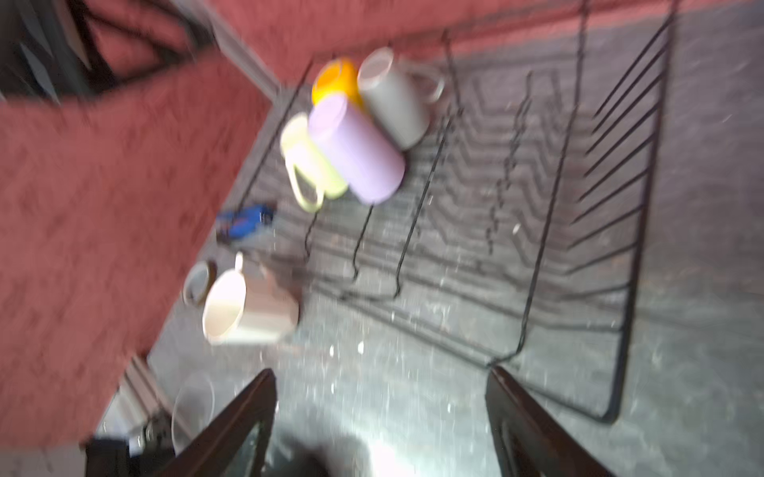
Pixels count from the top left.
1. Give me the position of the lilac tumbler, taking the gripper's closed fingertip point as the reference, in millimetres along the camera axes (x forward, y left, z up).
(235, 17, 139)
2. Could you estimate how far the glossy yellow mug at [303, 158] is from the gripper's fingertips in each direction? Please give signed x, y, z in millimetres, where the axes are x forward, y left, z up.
(285, 103, 148)
